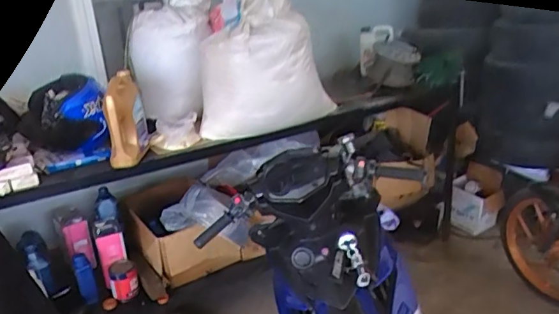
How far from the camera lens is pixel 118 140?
169.0 cm

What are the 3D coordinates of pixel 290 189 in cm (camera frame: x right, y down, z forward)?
(2.8, 8.3, 125.4)

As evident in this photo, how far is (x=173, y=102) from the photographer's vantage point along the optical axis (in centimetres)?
206.7

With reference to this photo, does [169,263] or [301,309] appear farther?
[169,263]

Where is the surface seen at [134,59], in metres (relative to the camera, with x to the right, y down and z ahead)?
(-0.674, -0.453, 2.301)

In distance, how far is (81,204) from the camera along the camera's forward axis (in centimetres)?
220.1

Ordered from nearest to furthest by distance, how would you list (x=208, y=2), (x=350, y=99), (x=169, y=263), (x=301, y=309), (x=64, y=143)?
(x=301, y=309), (x=64, y=143), (x=169, y=263), (x=208, y=2), (x=350, y=99)

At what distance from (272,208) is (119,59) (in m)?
1.510

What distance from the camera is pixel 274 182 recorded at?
1.266 meters

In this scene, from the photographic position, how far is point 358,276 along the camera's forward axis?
1.329m

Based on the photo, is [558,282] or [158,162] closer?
[158,162]

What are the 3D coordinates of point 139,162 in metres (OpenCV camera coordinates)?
(-0.497, 0.019, 1.753)

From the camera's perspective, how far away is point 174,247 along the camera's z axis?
77.73 inches

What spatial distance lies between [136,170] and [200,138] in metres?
0.275

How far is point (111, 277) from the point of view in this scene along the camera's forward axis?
1.941 metres

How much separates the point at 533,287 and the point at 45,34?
2.606 meters

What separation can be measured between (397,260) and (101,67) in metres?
1.743

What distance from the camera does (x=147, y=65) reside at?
223.8 centimetres

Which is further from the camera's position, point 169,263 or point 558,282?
point 558,282

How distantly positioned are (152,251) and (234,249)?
33.7cm

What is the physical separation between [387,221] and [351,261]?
90.3 centimetres

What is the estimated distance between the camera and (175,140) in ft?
6.026

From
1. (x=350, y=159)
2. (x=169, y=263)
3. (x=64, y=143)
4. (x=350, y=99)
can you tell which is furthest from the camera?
(x=350, y=99)
